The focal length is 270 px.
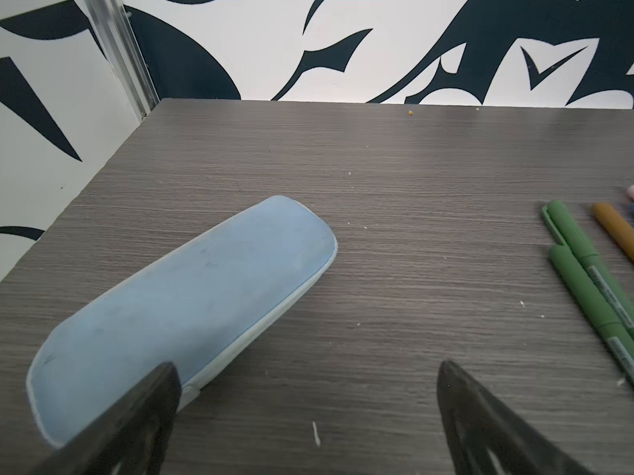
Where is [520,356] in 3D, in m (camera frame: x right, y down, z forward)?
(0.125, 0.069, 0.174)

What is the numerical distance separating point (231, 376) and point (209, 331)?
0.107 feet

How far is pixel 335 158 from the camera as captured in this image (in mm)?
305

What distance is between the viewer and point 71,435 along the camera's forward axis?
0.348 feet

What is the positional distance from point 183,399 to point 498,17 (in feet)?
1.66

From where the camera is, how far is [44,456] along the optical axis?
12.4 centimetres

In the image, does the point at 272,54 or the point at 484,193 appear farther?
the point at 272,54

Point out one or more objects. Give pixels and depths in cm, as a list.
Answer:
- table (407, 185): 27.8 cm
- pale blue pencil case (182, 304): 14.3 cm
- pens (605, 295): 19.9 cm

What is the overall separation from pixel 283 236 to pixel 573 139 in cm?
39.9

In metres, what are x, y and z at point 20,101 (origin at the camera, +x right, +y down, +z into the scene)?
(-0.313, -0.134, 0.257)

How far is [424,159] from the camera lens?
1.010 feet

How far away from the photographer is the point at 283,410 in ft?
0.48

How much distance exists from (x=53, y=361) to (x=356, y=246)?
0.632ft

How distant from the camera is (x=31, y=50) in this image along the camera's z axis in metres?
0.26

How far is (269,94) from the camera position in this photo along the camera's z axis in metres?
0.41

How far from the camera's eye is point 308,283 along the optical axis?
0.17 m

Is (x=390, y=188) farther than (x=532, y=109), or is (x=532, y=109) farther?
(x=532, y=109)

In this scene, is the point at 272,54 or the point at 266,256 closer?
the point at 266,256
